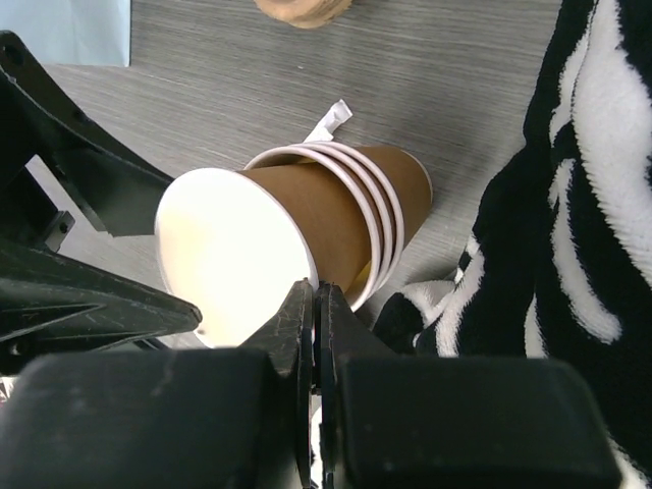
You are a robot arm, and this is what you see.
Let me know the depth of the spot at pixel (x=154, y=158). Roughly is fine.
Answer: The spot at pixel (x=154, y=158) sits about 42 cm away.
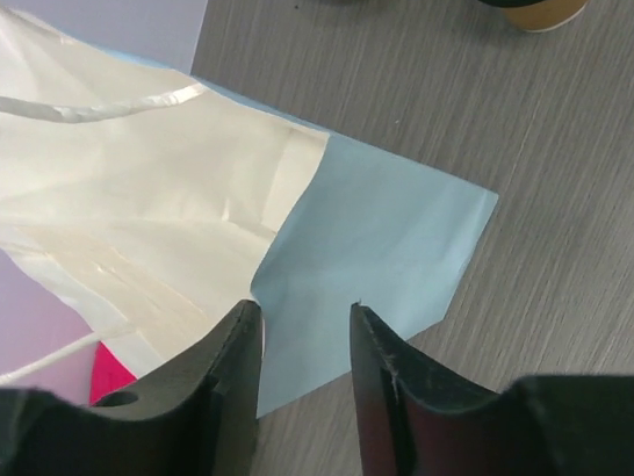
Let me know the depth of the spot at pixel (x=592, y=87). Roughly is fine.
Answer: The spot at pixel (x=592, y=87) sits about 32 cm away.
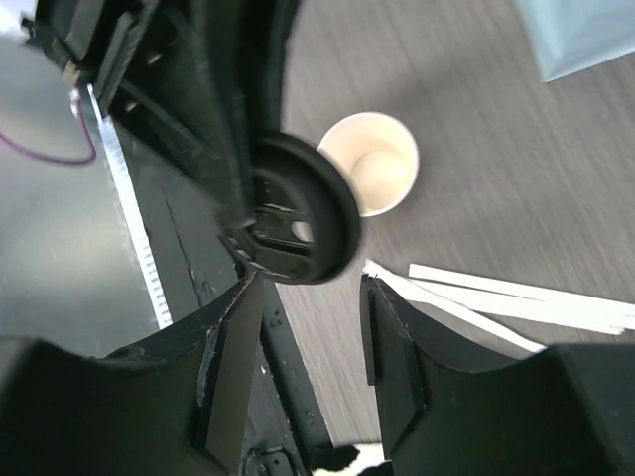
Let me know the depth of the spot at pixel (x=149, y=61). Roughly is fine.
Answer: The spot at pixel (x=149, y=61) sits about 15 cm away.
